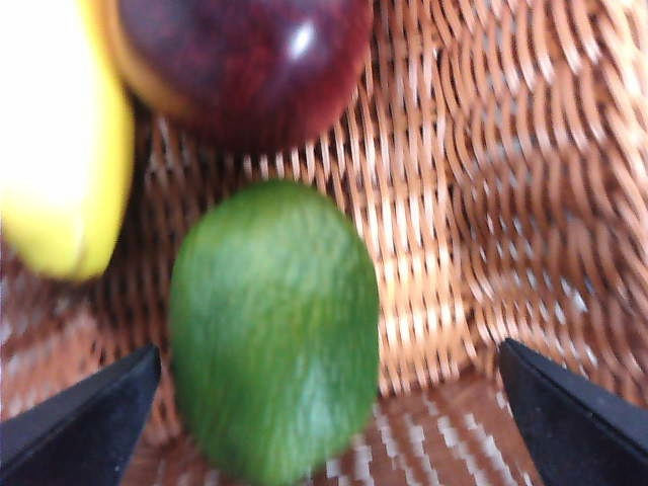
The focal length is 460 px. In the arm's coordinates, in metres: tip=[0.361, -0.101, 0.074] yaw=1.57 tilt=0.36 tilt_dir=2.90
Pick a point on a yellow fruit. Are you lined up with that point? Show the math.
Yellow fruit: at (61, 151)
Where the gripper would land: (335, 353)
Error right in the picture ≈ -0.070 m
Error up in the picture ≈ 0.054 m
Picture right, in the arm's axes = (cos(yaw), sin(yaw)) = (cos(1.57), sin(1.57)) = (0.001, 1.000)
Picture up, in the arm's axes = (-sin(yaw), cos(yaw)) = (-1.000, 0.001)
Move = error right × picture right + error up × picture up = -0.070 × (0.001, 1.000) + 0.054 × (-1.000, 0.001) = (-0.054, -0.070) m
Goal = tip + move = (0.361, -0.101) + (-0.054, -0.070) = (0.307, -0.171) m
Distance to move = √((-0.054)² + (-0.070)²) = 0.088 m
Lined up (within 0.02 m)? 0.088 ≥ 0.02, so no
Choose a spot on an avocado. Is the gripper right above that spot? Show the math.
Avocado: at (273, 329)
Where the gripper would land: (335, 353)
Error right in the picture ≈ -0.016 m
Error up in the picture ≈ 0.010 m
Picture right, in the arm's axes = (cos(yaw), sin(yaw)) = (cos(1.57), sin(1.57)) = (0.001, 1.000)
Picture up, in the arm's axes = (-sin(yaw), cos(yaw)) = (-1.000, 0.001)
Move = error right × picture right + error up × picture up = -0.016 × (0.001, 1.000) + 0.010 × (-1.000, 0.001) = (-0.010, -0.016) m
Goal = tip + move = (0.361, -0.101) + (-0.010, -0.016) = (0.351, -0.117) m
Distance to move = √((-0.010)² + (-0.016)²) = 0.019 m
Lined up (within 0.02 m)? 0.019 < 0.02, so yes
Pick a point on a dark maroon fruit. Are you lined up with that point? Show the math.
Dark maroon fruit: at (244, 60)
Where the gripper would land: (335, 353)
Error right in the picture ≈ -0.022 m
Error up in the picture ≈ 0.070 m
Picture right, in the arm's axes = (cos(yaw), sin(yaw)) = (cos(1.57), sin(1.57)) = (0.001, 1.000)
Picture up, in the arm's axes = (-sin(yaw), cos(yaw)) = (-1.000, 0.001)
Move = error right × picture right + error up × picture up = -0.022 × (0.001, 1.000) + 0.070 × (-1.000, 0.001) = (-0.070, -0.022) m
Goal = tip + move = (0.361, -0.101) + (-0.070, -0.022) = (0.291, -0.123) m
Distance to move = √((-0.070)² + (-0.022)²) = 0.073 m
Lined up (within 0.02 m)? 0.073 ≥ 0.02, so no
